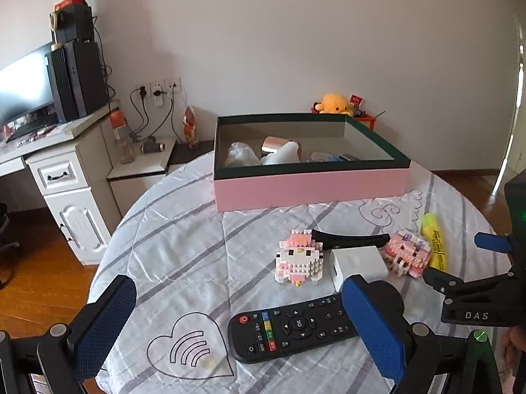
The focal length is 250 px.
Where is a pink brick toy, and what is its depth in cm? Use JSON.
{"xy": [299, 259], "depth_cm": 21.3}
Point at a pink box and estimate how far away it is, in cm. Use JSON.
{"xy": [374, 169], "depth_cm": 29.6}
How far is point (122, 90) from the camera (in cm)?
118.9
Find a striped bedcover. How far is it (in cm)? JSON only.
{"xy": [201, 266], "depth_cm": 24.1}
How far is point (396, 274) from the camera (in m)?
0.210
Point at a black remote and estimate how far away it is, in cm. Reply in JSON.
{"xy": [259, 335], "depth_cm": 16.7}
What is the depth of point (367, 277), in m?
0.196
